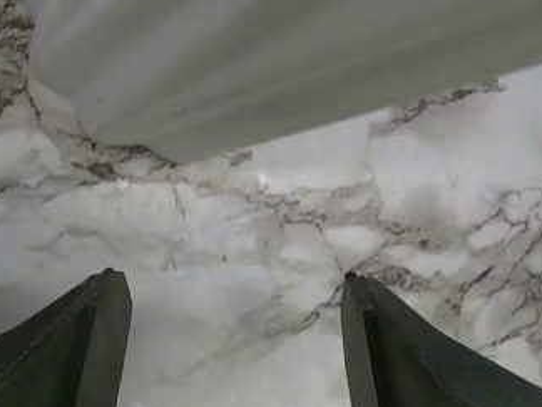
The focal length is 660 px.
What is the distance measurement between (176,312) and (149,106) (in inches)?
2.90

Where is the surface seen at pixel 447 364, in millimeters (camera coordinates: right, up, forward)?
(25, -23, 92)

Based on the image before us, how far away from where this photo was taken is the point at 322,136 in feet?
0.73

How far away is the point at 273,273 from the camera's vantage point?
208 mm

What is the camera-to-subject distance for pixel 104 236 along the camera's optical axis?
0.18m

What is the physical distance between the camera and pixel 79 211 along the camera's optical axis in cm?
17.9

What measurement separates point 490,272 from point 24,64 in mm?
185

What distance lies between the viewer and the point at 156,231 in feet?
0.62

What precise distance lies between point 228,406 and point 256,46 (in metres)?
0.13

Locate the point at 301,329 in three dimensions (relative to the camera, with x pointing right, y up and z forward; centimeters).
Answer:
(1.0, -4.1, 21.2)

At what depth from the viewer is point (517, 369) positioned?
10.30 inches

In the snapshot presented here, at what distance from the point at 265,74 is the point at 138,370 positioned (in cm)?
10.8

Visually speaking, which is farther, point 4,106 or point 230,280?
point 230,280

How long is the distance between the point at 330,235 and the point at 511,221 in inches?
3.53

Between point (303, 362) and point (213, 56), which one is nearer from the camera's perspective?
point (213, 56)

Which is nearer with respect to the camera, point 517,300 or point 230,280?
point 230,280

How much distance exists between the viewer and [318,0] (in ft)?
0.28

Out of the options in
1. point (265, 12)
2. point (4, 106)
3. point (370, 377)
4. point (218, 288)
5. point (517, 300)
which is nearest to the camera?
point (265, 12)

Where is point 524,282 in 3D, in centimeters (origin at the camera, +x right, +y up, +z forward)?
(10.3, -3.2, 26.7)

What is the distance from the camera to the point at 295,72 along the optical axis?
0.10 m

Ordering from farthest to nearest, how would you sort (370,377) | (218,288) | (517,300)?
(517,300)
(218,288)
(370,377)

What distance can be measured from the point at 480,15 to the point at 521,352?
0.22 m

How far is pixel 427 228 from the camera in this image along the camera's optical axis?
0.794 feet
